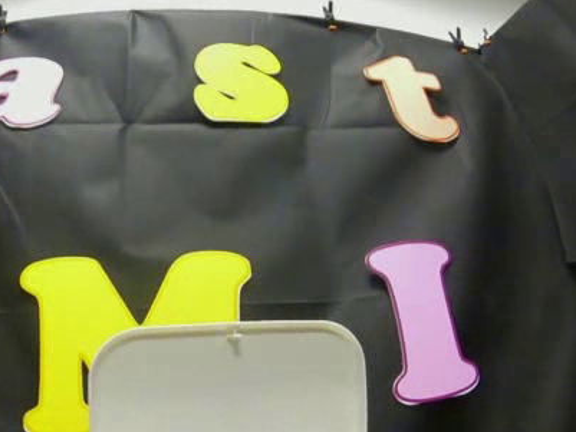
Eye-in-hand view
- depth separation the point at (x=45, y=217) to the point at (x=361, y=185): 21.7 cm
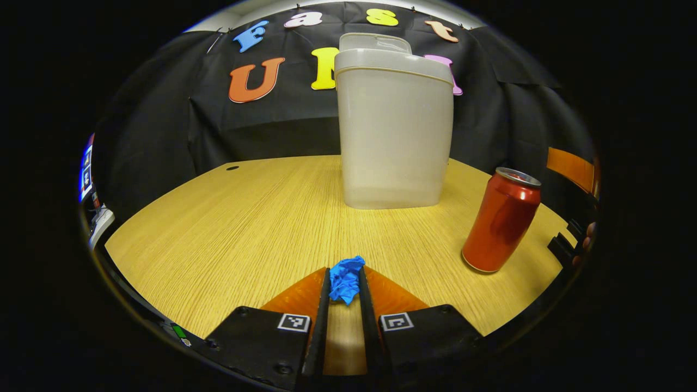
- depth separation the point at (x=291, y=322) to the open-lidded bin at (x=394, y=130): 14.5 cm
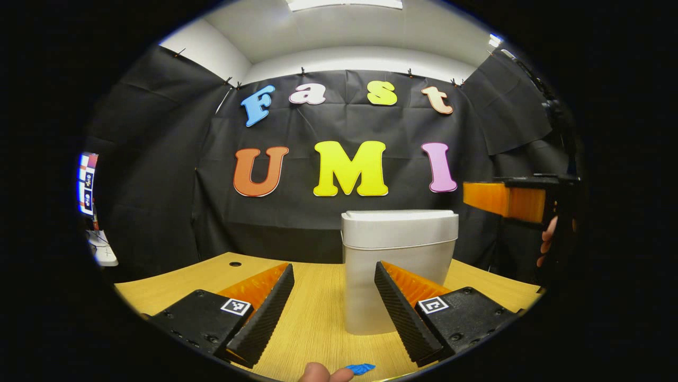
- depth separation the point at (x=367, y=305) to the point at (x=267, y=165): 55.6 cm
